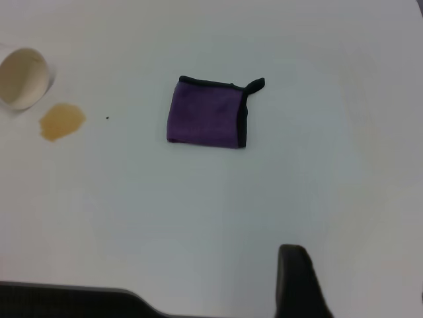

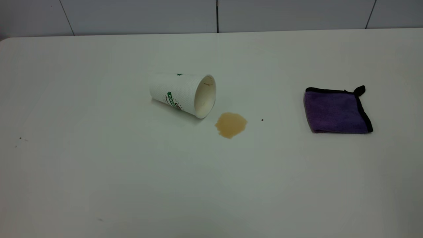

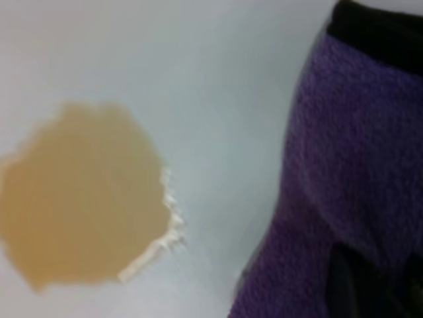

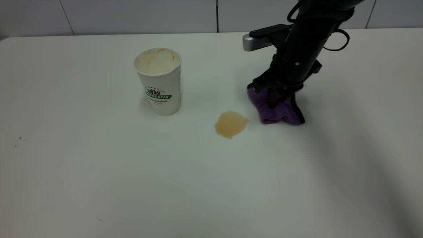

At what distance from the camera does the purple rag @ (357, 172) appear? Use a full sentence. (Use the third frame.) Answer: Seen from the camera, the purple rag @ (357, 172) lies at a depth of 11.8 cm.
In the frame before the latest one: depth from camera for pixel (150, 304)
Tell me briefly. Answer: The distance from the camera to pixel (150, 304) is 16.0 cm.
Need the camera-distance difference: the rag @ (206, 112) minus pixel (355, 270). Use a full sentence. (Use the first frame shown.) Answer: The distance from the camera to the rag @ (206, 112) minus the distance to pixel (355, 270) comes out to 11.1 cm.
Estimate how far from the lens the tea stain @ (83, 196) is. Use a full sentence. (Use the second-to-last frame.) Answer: From the lens, the tea stain @ (83, 196) is about 15.6 cm away.
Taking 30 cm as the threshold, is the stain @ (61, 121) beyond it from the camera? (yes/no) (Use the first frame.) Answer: Yes
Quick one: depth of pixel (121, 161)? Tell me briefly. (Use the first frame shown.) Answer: Pixel (121, 161) appears at a camera distance of 55.7 cm.
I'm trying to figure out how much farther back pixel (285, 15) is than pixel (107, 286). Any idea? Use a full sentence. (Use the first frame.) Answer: Pixel (285, 15) sits deeper in the scene than pixel (107, 286), by 25.3 cm.
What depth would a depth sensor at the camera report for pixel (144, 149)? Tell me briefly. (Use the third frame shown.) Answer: Looking through the camera, pixel (144, 149) is about 15.1 cm away.
